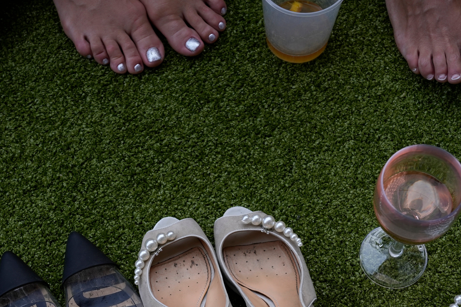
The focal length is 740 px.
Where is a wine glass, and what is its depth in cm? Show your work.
Position in the image: (412, 212)
Endpoints: (380, 285), (438, 147)
Apparent span = √((438 - 380)² + (285 - 147)²) = 150 px
Real span ≈ 15.0 cm
Depth = focal length · real span / apparent span = 740 · 15.0 / 150 = 74.0 cm
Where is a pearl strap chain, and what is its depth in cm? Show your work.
Position in the image: (271, 225)
Endpoints: (245, 214), (301, 239)
Apparent span = √((301 - 245)² + (239 - 214)²) = 61 px
Real span ≈ 6.6 cm
Depth = focal length · real span / apparent span = 740 · 6.6 / 61 = 80.1 cm
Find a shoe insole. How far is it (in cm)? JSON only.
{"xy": [188, 301], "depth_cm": 82.1}
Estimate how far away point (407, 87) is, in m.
0.91
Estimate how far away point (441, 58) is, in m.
0.89
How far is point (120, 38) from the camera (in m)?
0.94
